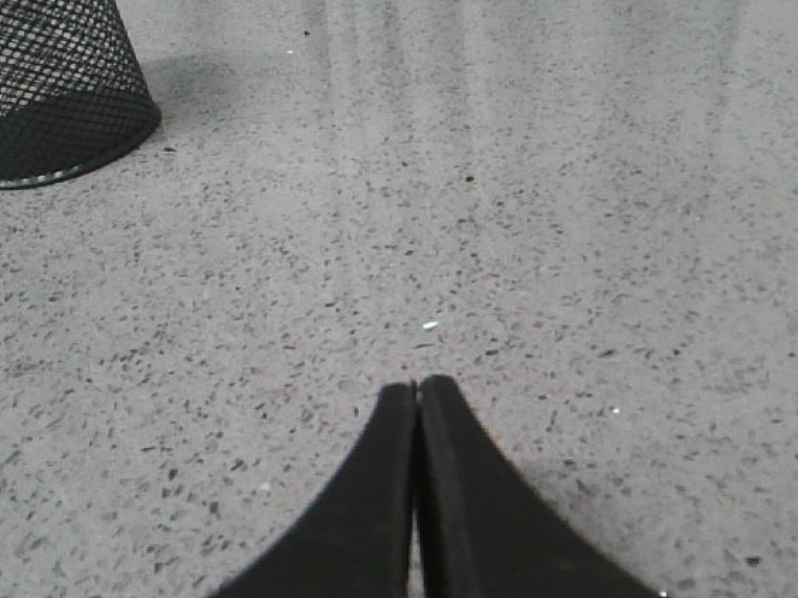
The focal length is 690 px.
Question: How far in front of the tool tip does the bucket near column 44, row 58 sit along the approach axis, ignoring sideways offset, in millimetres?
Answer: around 175 mm

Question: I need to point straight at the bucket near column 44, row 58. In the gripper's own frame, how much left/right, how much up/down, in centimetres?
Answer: left by 14.1 cm, up by 4.3 cm

